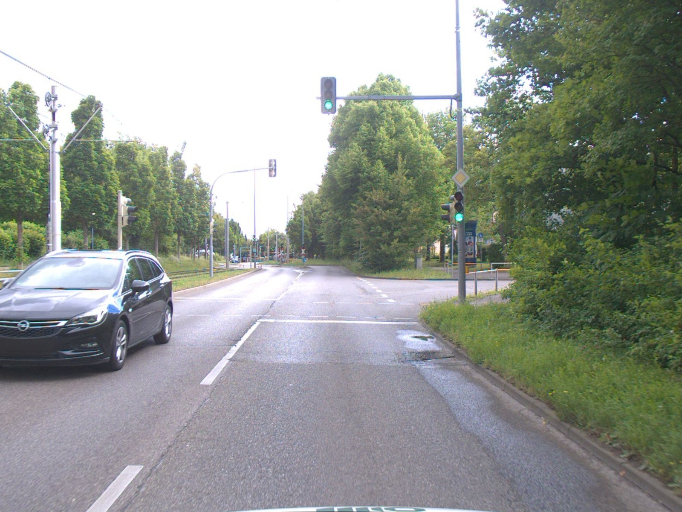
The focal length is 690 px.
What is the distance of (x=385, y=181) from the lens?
54166mm

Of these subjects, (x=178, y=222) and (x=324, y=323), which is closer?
(x=324, y=323)

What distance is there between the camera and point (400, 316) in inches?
683

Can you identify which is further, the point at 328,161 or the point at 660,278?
the point at 328,161

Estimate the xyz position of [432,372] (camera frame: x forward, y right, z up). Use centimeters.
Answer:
(928, 123, -149)

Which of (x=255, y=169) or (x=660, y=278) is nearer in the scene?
(x=660, y=278)

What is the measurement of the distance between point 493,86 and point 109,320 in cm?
1055

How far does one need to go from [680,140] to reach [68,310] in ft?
38.2

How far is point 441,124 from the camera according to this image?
78705 mm

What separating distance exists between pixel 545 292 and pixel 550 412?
4.08 meters

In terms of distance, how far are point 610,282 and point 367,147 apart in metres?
46.9

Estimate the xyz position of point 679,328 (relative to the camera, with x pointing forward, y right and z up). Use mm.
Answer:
(7282, 3565, -724)

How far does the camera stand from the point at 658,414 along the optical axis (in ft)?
17.2

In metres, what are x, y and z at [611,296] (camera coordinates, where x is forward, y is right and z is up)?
(9.86, 3.86, -0.55)

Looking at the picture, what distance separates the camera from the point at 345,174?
182 feet

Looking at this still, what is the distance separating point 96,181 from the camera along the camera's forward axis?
4685 cm

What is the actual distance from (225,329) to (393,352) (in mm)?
4174

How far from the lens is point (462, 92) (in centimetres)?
1944

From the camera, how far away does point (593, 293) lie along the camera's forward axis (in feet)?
33.3

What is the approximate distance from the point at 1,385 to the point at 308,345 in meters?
4.92

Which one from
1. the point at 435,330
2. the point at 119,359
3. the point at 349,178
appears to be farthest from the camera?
the point at 349,178

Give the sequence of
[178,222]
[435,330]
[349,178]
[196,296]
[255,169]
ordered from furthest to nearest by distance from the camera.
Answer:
[178,222]
[349,178]
[255,169]
[196,296]
[435,330]

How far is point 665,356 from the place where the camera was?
22.3 feet
